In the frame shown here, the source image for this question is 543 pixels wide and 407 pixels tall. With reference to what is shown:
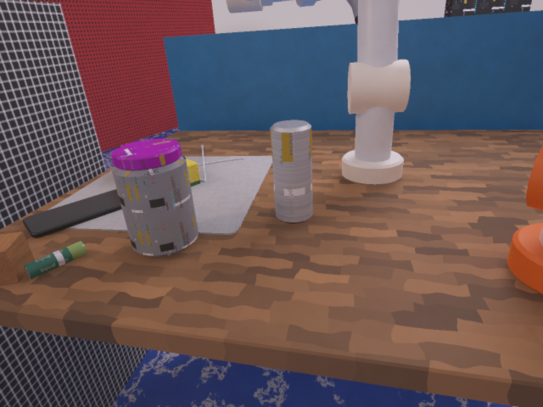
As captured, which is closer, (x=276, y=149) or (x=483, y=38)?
(x=276, y=149)

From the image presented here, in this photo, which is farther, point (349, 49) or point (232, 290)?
point (349, 49)

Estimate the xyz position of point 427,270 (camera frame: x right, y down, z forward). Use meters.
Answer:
(0.168, 0.072, 0.386)

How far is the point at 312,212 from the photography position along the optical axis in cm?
51.0

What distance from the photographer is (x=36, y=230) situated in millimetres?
505

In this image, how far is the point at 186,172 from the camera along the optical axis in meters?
0.426

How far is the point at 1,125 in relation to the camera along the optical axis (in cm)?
83.2

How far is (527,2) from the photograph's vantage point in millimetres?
2020

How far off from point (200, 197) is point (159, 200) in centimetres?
19.0

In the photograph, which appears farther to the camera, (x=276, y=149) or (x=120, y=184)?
(x=276, y=149)

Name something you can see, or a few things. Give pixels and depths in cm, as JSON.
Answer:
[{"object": "phone", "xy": [72, 214], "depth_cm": 54.6}, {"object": "jar", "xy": [155, 196], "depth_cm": 39.9}, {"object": "can", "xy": [292, 170], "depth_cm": 45.9}, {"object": "battery", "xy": [55, 259], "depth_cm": 42.6}]

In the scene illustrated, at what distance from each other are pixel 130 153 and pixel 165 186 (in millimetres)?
53

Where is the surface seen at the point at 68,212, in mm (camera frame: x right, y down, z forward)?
(-314, 14, 553)

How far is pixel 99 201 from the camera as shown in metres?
0.584

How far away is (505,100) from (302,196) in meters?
0.675

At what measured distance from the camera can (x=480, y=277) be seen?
369 millimetres

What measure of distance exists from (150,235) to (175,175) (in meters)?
0.077

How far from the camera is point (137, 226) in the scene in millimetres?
416
